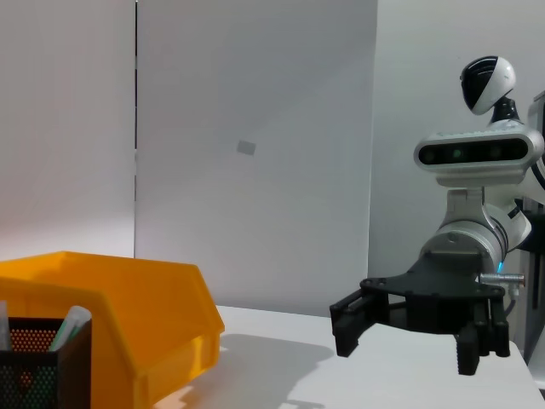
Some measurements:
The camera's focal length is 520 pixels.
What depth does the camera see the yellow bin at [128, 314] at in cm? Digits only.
55.3
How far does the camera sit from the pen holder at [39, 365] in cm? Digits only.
30.6
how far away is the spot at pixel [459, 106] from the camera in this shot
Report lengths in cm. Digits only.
257.2
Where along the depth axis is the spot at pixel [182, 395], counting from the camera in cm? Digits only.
50.1
